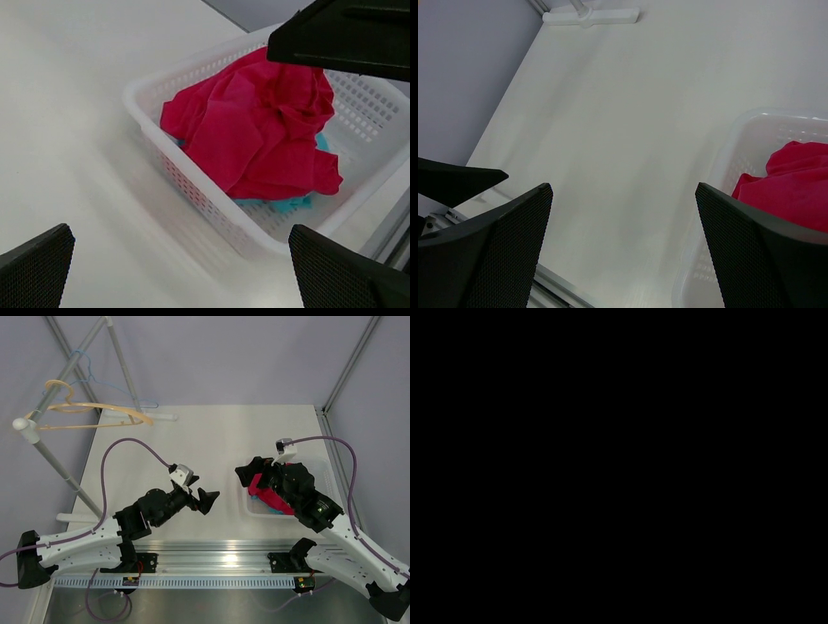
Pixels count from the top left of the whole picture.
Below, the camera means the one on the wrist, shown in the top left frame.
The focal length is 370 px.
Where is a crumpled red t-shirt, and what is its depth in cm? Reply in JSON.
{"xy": [261, 128], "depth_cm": 40.3}
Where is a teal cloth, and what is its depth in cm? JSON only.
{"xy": [289, 204], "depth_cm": 46.5}
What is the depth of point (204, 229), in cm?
44.3
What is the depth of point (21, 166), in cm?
44.2
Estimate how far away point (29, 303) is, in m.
0.110
